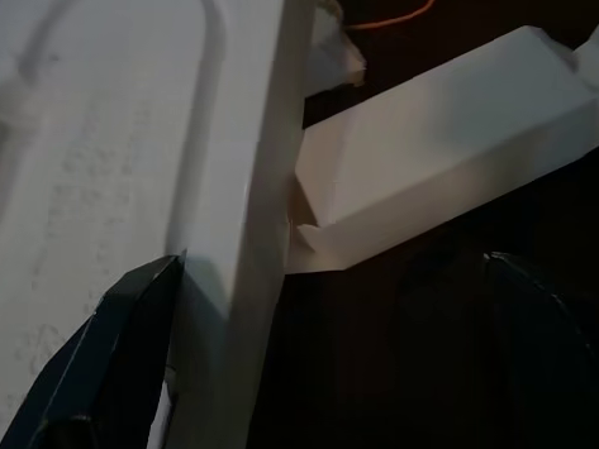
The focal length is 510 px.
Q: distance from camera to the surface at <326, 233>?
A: roughly 15.8 cm
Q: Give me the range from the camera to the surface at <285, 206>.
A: roughly 12.9 cm
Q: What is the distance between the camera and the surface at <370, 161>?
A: roughly 15.9 cm
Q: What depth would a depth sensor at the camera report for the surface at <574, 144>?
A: roughly 16.6 cm
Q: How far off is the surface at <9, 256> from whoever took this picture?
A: roughly 12.7 cm
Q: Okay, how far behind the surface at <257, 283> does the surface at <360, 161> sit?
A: roughly 4.8 cm
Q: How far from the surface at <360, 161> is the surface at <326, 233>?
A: roughly 2.5 cm
